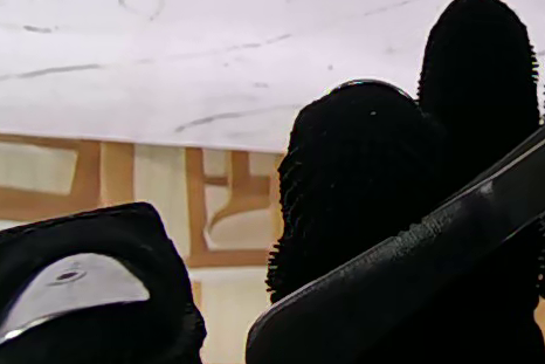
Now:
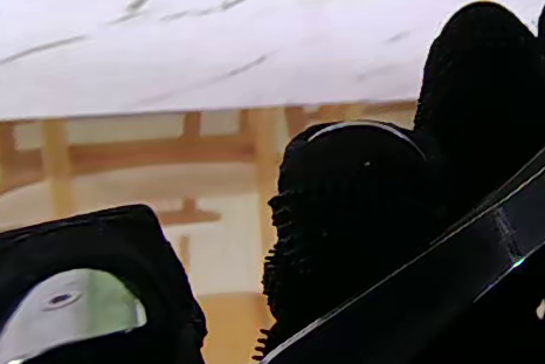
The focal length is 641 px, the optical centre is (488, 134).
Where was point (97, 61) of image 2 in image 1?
hidden
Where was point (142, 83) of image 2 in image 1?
hidden
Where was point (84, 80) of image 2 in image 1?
hidden
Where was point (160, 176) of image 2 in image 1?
hidden
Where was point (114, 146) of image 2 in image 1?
hidden
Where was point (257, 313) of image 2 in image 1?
out of view
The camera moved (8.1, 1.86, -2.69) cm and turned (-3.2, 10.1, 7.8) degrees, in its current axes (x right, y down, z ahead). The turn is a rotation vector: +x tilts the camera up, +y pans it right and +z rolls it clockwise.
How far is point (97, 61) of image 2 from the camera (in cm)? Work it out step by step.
Same point in image 1: hidden, so can't triangulate
Depth: about 27.9 cm
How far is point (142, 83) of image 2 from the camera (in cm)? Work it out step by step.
Same point in image 1: hidden, so can't triangulate
Depth: about 31.5 cm
